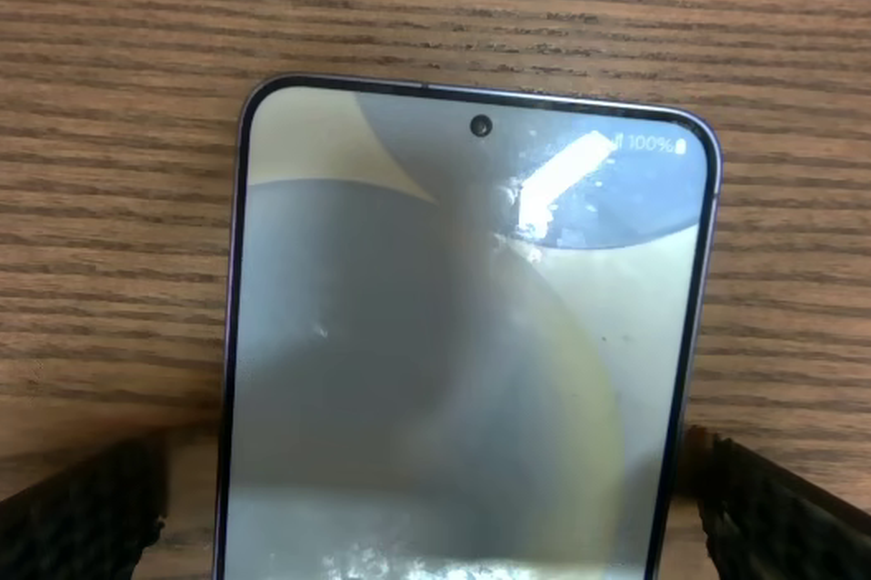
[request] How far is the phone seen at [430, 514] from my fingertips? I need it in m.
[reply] 0.008 meters
